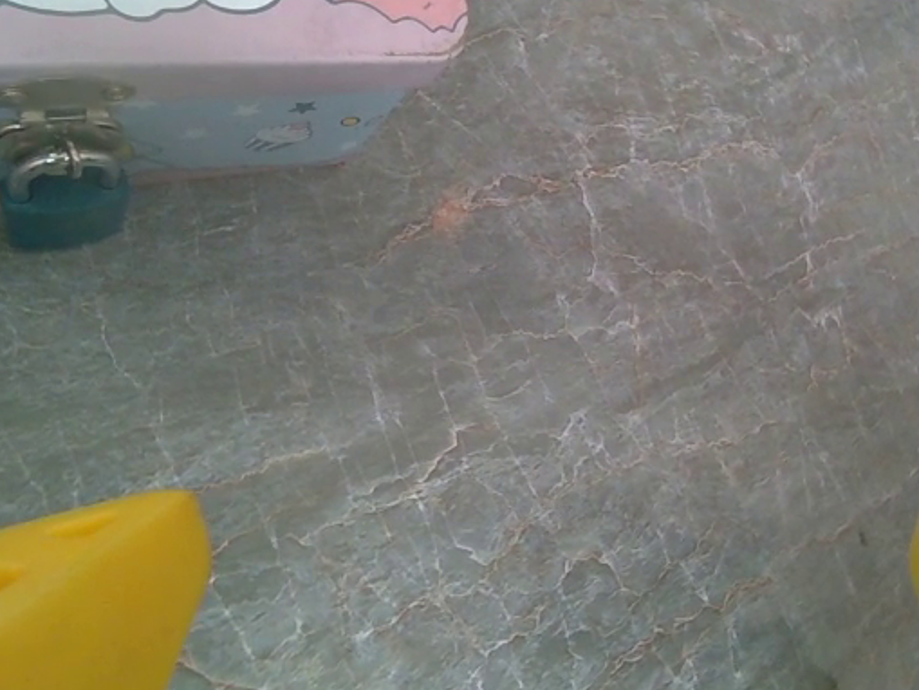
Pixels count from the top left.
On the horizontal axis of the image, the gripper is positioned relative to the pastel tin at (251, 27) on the right.
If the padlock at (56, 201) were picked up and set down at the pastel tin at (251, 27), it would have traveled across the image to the right.
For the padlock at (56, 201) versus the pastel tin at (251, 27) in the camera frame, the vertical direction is down.
